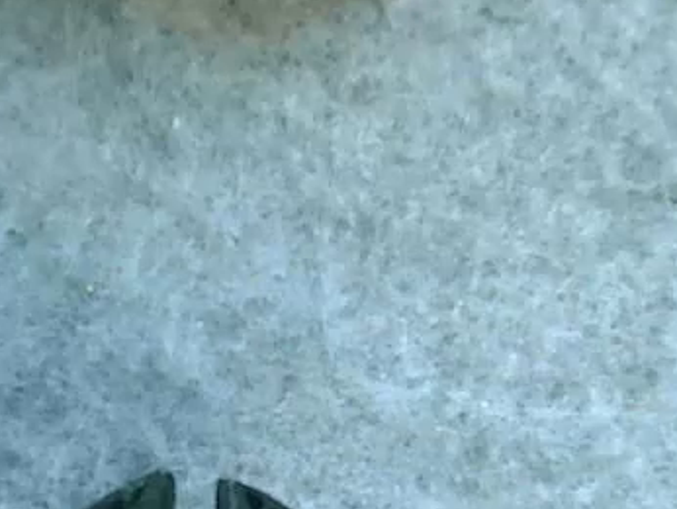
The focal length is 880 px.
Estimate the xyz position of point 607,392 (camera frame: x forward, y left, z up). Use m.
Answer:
(0.145, -0.043, -0.022)

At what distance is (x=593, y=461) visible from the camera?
0.142 metres

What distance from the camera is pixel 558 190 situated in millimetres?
149

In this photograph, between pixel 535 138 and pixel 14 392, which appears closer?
pixel 14 392

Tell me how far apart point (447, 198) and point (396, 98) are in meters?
0.018

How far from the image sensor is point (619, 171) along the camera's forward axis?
0.499 ft

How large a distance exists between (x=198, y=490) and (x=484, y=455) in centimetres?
4.5

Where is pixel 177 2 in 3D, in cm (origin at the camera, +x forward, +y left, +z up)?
(14.3, 2.6, 4.0)

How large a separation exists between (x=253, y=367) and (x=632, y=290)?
0.063 metres

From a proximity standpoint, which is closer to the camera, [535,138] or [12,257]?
[12,257]

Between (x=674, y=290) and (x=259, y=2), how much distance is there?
0.269 ft

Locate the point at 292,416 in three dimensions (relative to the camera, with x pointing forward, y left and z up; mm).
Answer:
(134, 7, -25)

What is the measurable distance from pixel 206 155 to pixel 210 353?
31mm

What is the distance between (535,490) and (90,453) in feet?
0.227

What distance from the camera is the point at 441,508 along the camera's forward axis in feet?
0.447

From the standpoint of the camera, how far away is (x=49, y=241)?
131mm

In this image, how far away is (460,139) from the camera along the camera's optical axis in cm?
14.8

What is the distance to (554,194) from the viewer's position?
149 millimetres

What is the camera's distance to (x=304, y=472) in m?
0.132

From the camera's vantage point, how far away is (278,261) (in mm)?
138

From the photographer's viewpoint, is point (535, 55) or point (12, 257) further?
point (535, 55)
